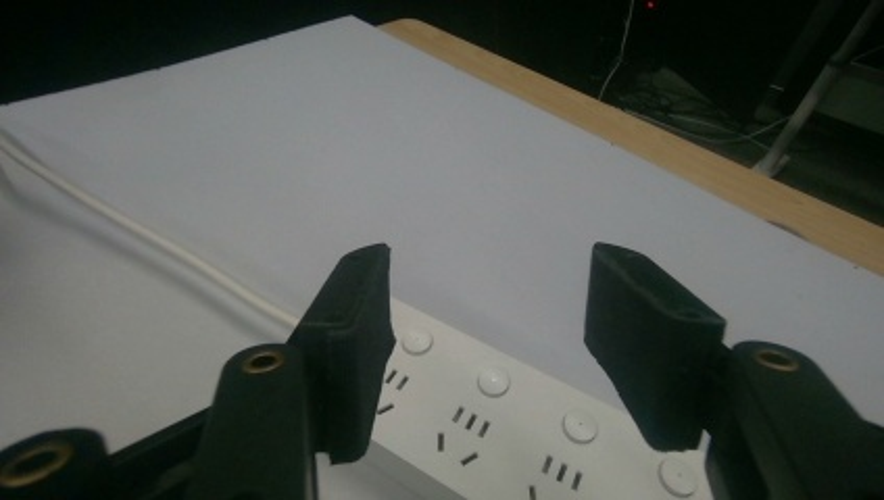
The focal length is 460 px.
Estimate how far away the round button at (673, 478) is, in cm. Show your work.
True size ≈ 1.5 cm
Edges: (659, 478), (695, 478)
Size in the image = 695 − 659 = 36 px
Depth = focal length × true size / size in the image = 460 × 1.5 / 36 = 19.2 cm
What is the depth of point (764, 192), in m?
0.37
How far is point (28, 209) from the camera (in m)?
0.32
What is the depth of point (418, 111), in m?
0.43
